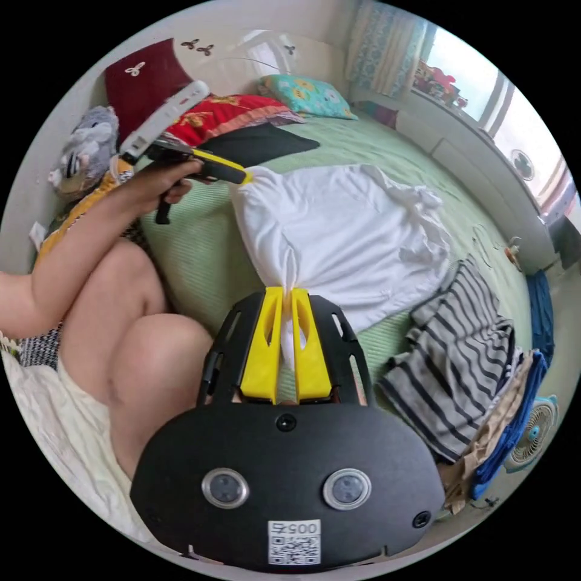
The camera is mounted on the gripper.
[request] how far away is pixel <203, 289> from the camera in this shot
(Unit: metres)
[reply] 0.245
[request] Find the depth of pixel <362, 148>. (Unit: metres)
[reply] 0.463
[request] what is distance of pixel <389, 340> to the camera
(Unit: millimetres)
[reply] 229
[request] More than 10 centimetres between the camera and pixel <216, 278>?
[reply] Yep.
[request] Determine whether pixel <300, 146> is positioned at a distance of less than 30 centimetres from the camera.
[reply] Nope.
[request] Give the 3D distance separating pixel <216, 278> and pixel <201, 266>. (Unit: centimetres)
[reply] 3.9
